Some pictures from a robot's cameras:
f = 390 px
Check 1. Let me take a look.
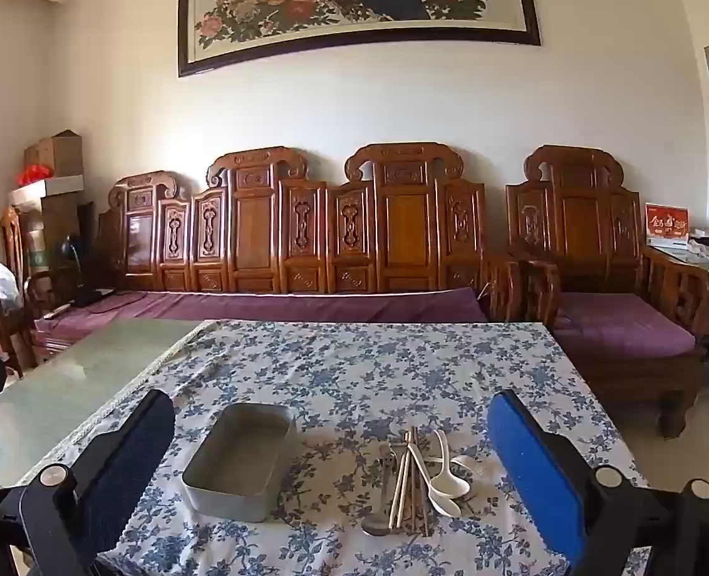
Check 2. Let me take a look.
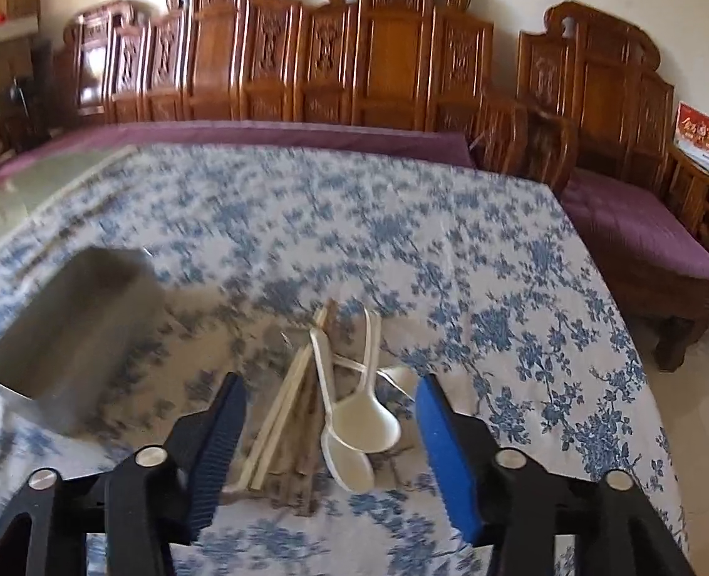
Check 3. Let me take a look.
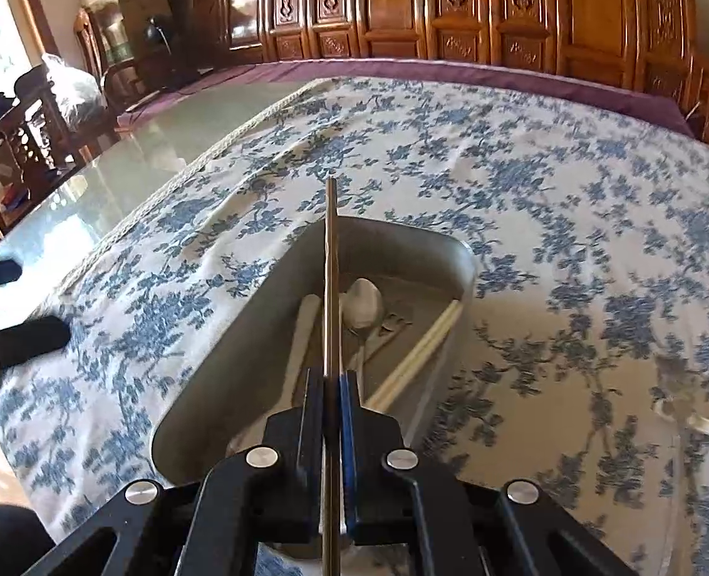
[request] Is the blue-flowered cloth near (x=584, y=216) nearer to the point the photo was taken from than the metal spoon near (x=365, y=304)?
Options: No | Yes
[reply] No
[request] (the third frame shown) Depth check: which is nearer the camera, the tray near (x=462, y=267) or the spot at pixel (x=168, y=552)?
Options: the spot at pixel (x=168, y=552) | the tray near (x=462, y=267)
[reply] the spot at pixel (x=168, y=552)
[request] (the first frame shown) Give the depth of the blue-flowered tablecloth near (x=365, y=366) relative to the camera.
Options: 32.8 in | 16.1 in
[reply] 32.8 in
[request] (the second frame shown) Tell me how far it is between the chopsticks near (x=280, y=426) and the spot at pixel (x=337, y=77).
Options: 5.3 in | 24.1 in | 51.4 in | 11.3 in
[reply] 51.4 in
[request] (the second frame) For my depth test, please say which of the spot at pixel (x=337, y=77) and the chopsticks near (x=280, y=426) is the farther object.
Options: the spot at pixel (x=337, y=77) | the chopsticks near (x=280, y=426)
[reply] the spot at pixel (x=337, y=77)
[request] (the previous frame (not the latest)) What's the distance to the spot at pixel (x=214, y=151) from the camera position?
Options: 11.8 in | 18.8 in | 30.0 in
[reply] 30.0 in
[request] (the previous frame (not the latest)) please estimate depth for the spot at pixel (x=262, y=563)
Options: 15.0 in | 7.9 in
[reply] 7.9 in
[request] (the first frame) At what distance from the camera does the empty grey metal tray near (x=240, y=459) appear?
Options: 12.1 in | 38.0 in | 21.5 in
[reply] 21.5 in
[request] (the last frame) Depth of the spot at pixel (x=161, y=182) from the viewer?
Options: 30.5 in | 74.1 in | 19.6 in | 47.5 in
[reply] 19.6 in
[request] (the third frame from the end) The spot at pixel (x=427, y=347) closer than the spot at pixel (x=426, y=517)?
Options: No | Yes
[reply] No
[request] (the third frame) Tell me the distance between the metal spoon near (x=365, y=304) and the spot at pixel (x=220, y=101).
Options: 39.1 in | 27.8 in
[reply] 27.8 in
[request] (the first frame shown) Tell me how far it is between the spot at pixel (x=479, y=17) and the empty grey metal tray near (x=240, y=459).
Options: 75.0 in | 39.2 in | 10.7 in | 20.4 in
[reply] 75.0 in
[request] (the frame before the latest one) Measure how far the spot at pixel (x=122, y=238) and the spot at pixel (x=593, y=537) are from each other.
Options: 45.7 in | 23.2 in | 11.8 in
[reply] 23.2 in
